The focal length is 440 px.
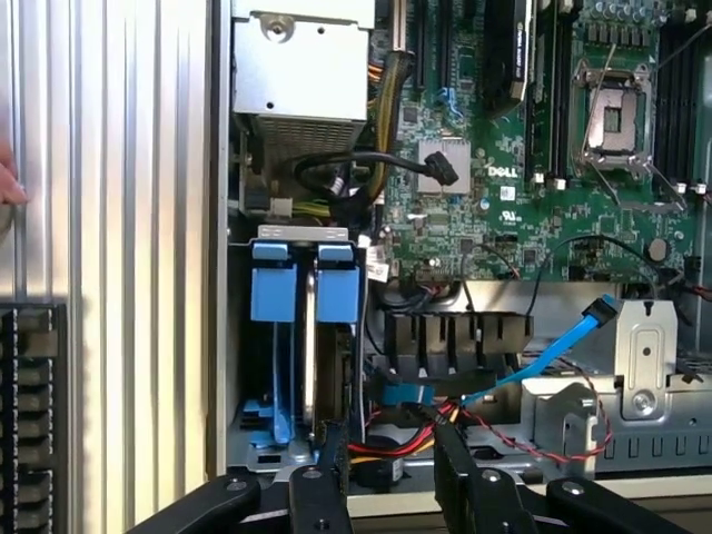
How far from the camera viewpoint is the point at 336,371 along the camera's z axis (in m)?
0.23

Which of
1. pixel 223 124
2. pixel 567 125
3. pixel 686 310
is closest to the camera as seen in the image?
pixel 223 124

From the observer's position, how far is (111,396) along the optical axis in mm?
362

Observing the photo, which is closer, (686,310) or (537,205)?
(537,205)

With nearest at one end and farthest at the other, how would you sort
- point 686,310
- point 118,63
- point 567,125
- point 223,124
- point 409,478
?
point 223,124 → point 409,478 → point 118,63 → point 567,125 → point 686,310

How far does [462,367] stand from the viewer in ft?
0.98

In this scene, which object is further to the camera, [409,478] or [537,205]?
[537,205]

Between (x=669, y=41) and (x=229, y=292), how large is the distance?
44.3cm

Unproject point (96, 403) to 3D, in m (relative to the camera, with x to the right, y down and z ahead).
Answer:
(-0.215, 0.109, 0.360)

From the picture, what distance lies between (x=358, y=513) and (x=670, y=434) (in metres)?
0.25

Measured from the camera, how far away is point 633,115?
0.39m

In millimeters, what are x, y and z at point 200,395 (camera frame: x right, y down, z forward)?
(-132, 106, 373)

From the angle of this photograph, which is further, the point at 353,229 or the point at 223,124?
the point at 353,229

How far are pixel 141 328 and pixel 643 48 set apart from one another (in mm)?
504

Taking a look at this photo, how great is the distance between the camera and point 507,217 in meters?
0.38

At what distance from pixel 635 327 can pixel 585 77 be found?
22.4cm

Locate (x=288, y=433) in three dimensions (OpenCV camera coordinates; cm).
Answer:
(-3.7, 9.0, 24.3)

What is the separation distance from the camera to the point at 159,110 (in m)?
0.36

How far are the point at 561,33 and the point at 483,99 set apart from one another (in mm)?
97

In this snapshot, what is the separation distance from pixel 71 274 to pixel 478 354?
1.069 ft

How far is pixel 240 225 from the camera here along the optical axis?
24.0 centimetres

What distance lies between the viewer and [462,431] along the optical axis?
28.7 cm

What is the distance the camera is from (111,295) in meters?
0.36
